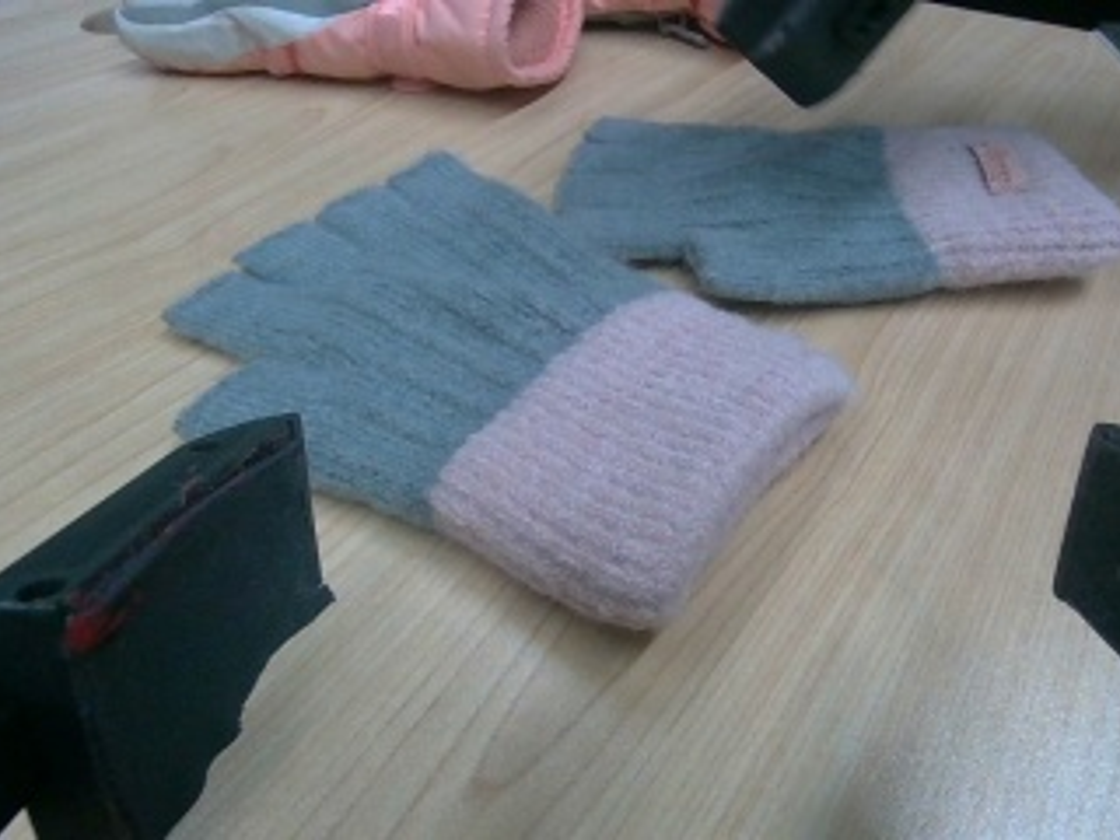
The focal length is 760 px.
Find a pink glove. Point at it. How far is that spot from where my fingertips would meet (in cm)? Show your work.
Where the fingertips would meet: at (680, 471), depth ≈ 11.4 cm
Pink glove: at (474, 43), depth ≈ 27.4 cm
Forward = object depth - fingertip depth = 27.4 - 11.4 = 16.0 cm
Right of the fingertips ≈ -6.1 cm
Down from the fingertips ≈ -14.4 cm
Straight-line distance = √(forward² + right² + down²) = √(16.0² + (-6.1)² + (-14.4)²) = 22.4 cm
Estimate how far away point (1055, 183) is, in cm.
21.4
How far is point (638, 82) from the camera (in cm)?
31.7
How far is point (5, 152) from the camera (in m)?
0.272
